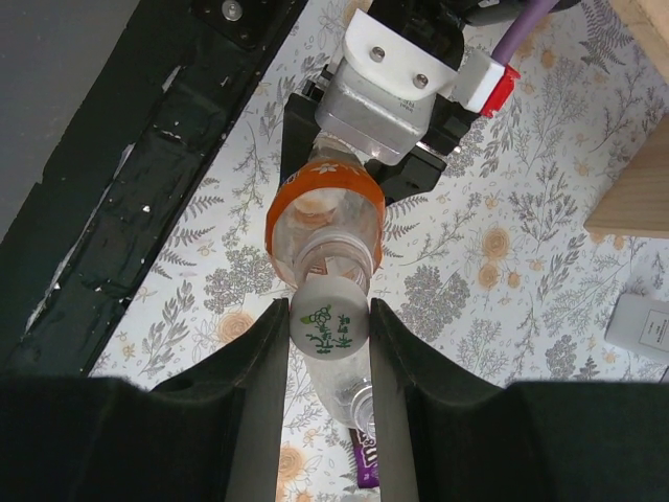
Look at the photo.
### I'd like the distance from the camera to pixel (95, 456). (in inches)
About 1.2 in.

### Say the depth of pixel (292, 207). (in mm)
About 182 mm from the camera.

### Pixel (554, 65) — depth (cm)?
It's 50.0 cm away.

